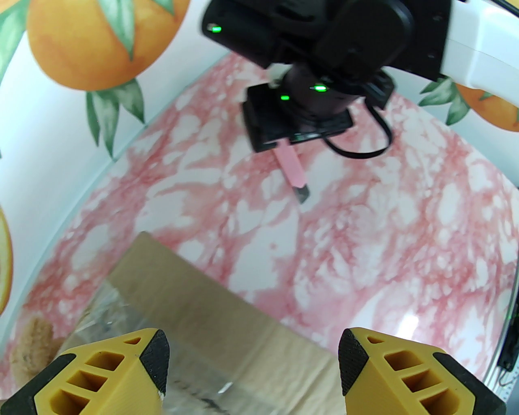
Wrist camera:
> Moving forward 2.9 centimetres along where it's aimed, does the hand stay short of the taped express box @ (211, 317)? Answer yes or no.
Yes.
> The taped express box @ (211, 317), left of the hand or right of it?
Easy: left.
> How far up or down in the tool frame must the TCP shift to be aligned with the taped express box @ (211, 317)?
It's 3.9 centimetres down.
